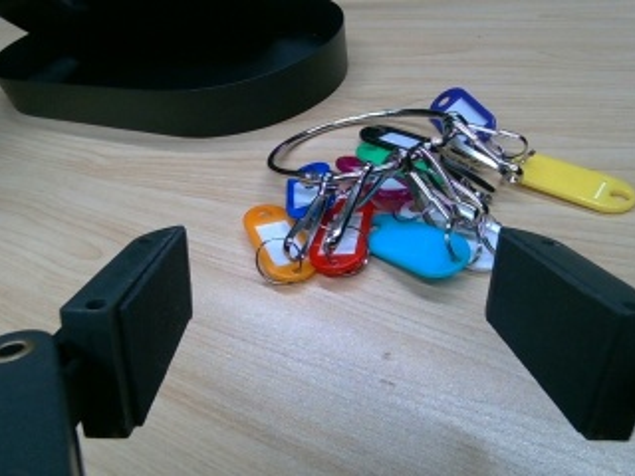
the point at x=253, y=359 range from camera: 143 mm
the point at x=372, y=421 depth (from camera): 124 mm
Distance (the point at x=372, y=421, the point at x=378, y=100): 191 mm
